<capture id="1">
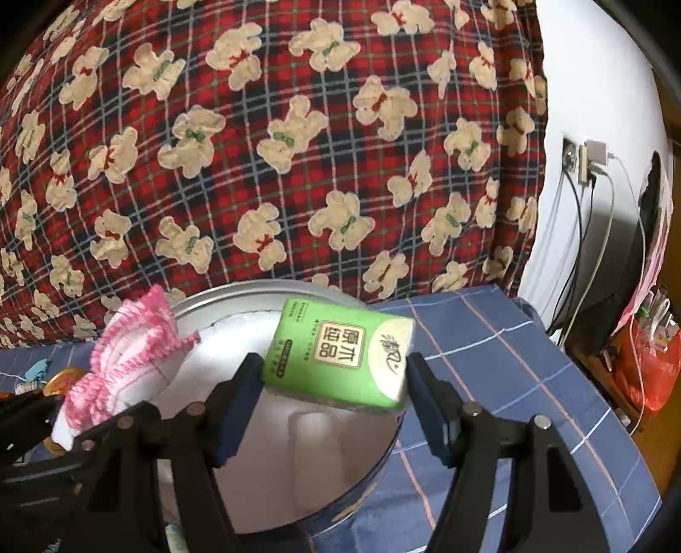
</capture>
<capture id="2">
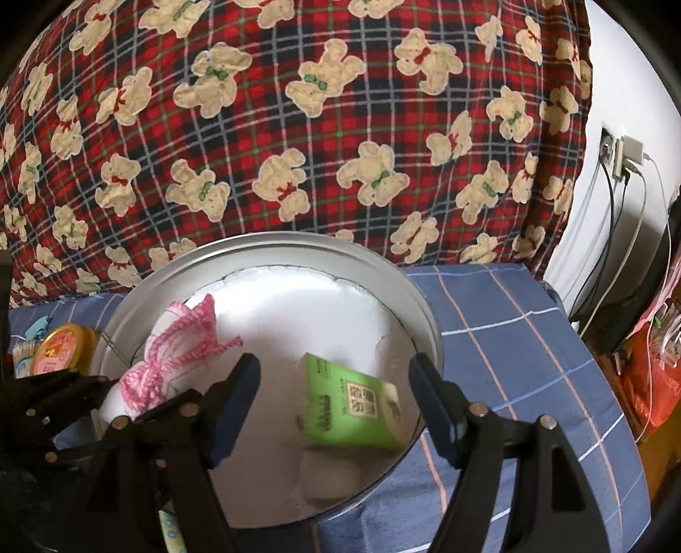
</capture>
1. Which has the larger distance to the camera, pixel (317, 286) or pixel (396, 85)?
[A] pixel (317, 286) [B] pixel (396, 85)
A
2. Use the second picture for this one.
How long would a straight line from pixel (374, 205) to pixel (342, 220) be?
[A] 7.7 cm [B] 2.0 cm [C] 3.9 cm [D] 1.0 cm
C
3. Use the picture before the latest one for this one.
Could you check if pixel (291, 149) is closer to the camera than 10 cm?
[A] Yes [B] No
B
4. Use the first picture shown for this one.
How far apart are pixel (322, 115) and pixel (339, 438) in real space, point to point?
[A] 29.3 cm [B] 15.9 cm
A
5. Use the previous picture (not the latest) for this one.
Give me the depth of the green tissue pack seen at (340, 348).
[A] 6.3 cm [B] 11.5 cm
B
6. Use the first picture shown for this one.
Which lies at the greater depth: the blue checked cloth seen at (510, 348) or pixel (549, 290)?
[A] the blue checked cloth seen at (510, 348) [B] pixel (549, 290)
B
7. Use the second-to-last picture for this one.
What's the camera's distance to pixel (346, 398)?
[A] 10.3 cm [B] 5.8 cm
A
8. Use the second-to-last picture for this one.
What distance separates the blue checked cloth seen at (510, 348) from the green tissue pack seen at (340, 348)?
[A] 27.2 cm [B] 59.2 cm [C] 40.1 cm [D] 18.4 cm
A
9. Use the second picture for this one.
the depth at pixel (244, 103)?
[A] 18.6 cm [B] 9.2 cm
A
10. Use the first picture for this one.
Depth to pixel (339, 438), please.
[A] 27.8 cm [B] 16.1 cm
B
